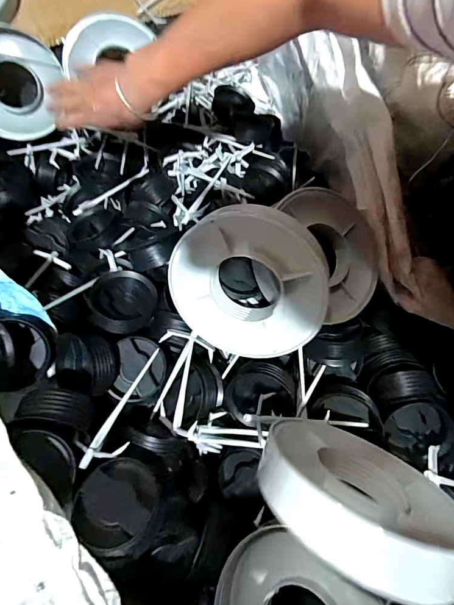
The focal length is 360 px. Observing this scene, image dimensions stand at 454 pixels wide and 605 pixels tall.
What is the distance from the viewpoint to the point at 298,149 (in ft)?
2.060

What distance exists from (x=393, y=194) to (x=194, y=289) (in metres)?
0.263

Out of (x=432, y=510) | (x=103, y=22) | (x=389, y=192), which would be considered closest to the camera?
(x=432, y=510)

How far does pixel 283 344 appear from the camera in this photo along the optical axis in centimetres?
37.2

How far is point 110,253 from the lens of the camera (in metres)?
0.474

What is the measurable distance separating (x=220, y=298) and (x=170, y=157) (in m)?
0.313

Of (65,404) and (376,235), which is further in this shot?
(376,235)

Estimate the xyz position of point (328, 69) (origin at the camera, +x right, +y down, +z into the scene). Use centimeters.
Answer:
(14.4, -33.0, 45.9)

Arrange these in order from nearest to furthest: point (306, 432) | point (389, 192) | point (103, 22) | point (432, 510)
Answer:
point (432, 510) < point (306, 432) < point (389, 192) < point (103, 22)

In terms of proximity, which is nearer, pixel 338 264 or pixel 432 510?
pixel 432 510

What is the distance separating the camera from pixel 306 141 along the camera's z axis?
0.595m

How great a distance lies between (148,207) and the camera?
506mm

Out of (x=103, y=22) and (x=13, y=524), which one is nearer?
(x=13, y=524)

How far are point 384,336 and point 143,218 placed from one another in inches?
14.05

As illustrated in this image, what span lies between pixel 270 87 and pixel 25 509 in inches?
28.18

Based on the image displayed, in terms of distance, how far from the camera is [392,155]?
41.2 cm

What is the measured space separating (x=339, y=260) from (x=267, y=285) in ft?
0.322

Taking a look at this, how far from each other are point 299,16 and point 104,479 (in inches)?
17.08

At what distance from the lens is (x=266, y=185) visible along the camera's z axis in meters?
0.548

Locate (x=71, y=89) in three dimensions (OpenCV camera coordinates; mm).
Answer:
(-193, -268, 419)

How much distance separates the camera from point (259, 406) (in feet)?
1.362

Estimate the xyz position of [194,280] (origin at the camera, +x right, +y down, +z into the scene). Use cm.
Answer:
(-3.2, -2.5, 36.8)

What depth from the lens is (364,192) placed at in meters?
0.431
